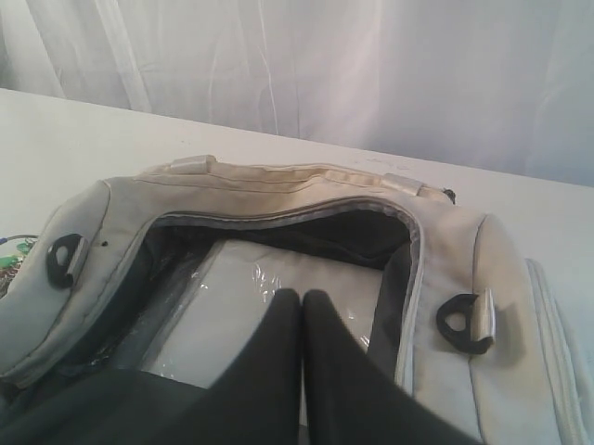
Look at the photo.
What's the range from the camera to the spot at pixel (449,342)? 10.7 inches
From the spot at pixel (227,263), how far is the spot at pixel (329,366)? 16.4 inches
Guess how far the spot at pixel (227,184) is from the lens. 19.6 inches
What distance is the spot at pixel (227,263) from the camera at? 19.2 inches
How far off is the spot at pixel (22,320) from whoever took this picture? 13.7 inches
How far into the scene is the spot at pixel (106,331), counting from the camera? 16.4 inches
What's the as-the-crow-flies distance from the spot at pixel (227,184) to the spot at pixel (125,74)? 28.2 inches
Is it more than 2 inches from the camera to the spot at pixel (329,366)? Reply YES or NO. YES
